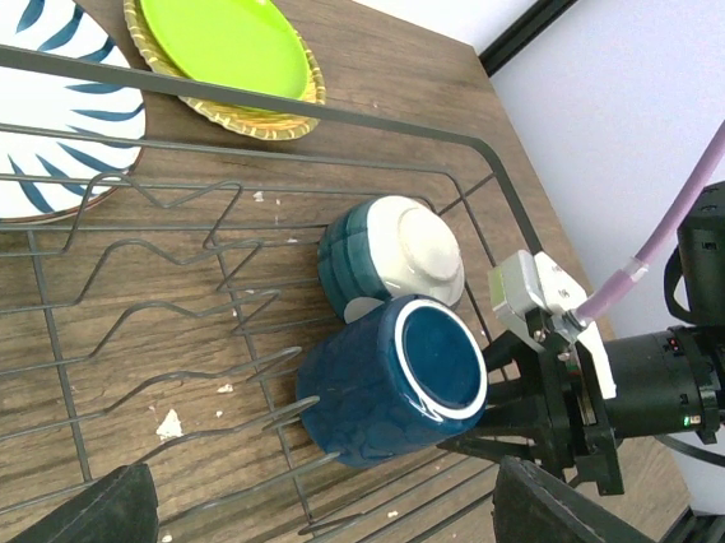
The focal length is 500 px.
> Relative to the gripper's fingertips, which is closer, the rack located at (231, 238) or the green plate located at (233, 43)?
rack
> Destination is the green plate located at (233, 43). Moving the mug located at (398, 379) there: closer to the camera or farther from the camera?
farther
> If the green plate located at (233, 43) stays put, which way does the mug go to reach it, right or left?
left
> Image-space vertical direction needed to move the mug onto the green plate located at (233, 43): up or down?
up
